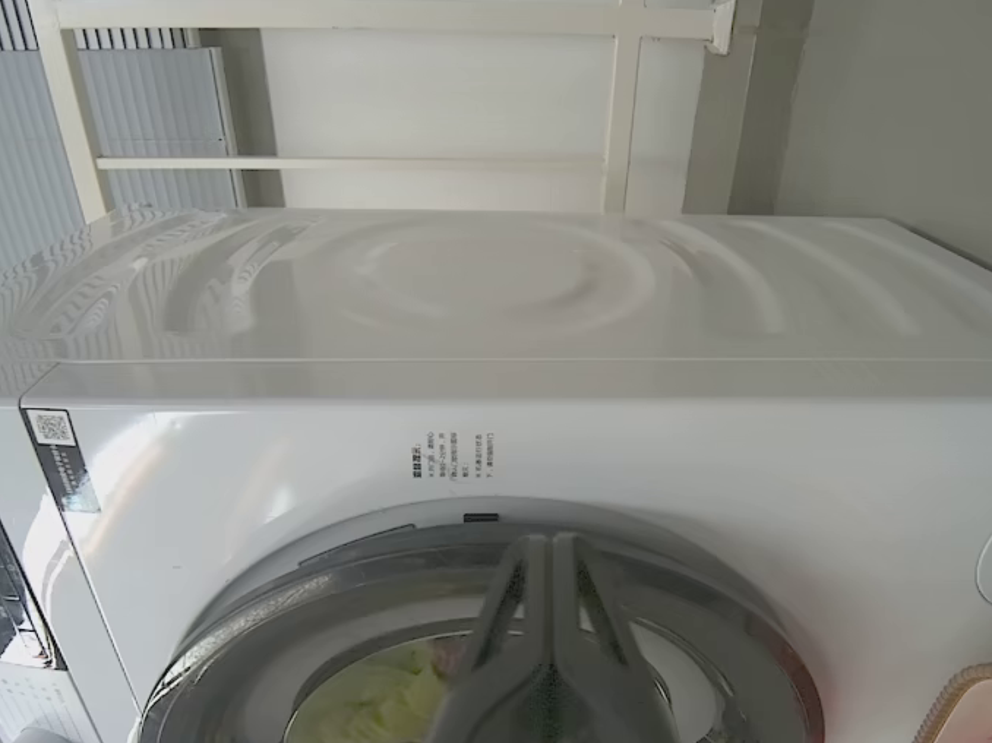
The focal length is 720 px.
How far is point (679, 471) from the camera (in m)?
0.39
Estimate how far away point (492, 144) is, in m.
1.08
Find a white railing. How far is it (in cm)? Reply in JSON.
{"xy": [629, 22], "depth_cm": 98.0}
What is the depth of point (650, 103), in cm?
107.9
